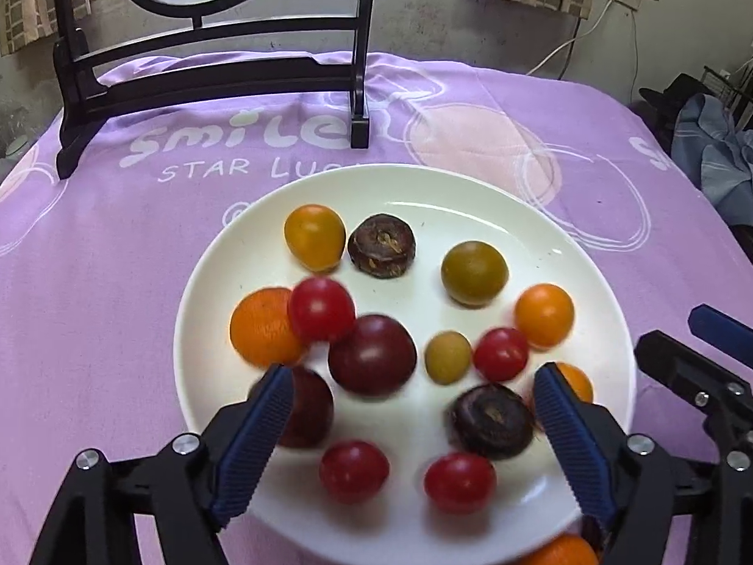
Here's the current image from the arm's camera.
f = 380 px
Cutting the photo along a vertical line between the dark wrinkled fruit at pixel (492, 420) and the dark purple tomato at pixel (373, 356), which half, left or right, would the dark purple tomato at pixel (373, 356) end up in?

left

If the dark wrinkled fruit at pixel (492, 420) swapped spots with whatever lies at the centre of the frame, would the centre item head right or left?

right

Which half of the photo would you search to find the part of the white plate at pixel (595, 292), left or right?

right

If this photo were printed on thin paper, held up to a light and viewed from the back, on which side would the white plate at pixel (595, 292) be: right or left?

left

